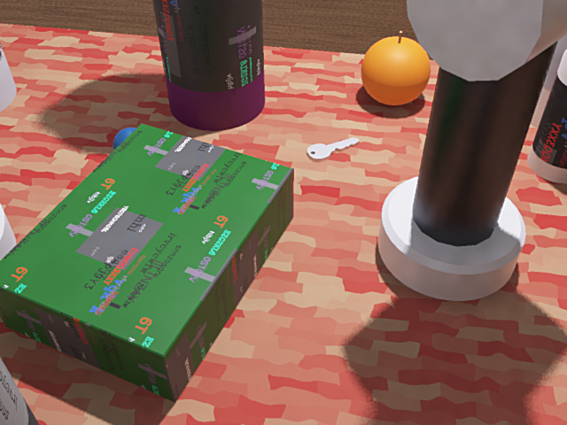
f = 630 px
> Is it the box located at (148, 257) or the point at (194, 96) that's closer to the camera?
the box located at (148, 257)
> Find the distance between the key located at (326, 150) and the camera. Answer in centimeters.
52.3 cm
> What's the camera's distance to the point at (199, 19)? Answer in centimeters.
47.5 cm
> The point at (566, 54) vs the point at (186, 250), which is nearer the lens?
the point at (186, 250)
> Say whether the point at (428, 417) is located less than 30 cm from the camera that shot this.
no
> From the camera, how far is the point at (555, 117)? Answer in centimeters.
46.8 cm
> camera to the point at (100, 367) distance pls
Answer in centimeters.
37.8 cm
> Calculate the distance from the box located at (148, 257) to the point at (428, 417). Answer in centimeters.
18.8 cm
